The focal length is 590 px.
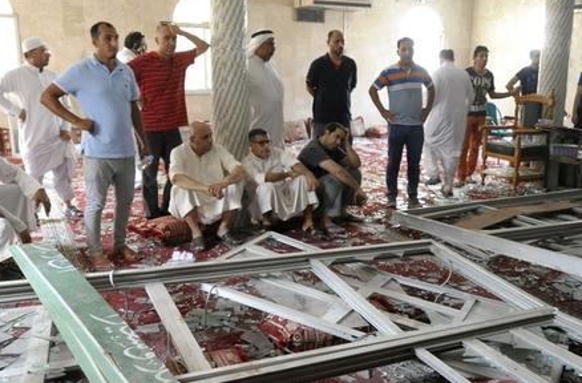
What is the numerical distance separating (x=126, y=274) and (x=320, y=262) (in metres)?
1.12

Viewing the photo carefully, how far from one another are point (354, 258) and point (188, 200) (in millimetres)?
1758

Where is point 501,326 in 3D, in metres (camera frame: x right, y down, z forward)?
(0.93, 0.60, 2.69)

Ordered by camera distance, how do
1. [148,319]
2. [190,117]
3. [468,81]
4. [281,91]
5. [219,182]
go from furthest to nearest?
[190,117]
[468,81]
[281,91]
[219,182]
[148,319]

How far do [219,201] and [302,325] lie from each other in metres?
2.08

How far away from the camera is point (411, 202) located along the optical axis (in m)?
6.37

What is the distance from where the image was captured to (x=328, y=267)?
3.38 meters

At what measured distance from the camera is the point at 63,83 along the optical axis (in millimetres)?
4043

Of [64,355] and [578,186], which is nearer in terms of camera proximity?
[64,355]

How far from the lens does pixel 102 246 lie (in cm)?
476

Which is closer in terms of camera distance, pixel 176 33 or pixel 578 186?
pixel 176 33

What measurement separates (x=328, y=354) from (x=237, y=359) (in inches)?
23.7

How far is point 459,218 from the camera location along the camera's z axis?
5.22 m

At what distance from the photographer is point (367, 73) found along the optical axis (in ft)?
44.8

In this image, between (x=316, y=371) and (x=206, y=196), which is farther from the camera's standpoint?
(x=206, y=196)

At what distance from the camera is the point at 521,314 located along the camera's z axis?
277 cm

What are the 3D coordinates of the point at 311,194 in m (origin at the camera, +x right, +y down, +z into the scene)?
(0.18, 0.03, 5.20)

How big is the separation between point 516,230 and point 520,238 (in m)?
0.06

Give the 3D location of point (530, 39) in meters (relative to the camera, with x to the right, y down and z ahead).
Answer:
(5.31, -3.39, 13.58)

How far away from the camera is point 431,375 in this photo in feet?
9.18

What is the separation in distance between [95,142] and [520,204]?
12.2 ft

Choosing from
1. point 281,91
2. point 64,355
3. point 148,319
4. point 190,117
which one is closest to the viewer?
point 64,355

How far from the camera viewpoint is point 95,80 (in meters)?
4.06
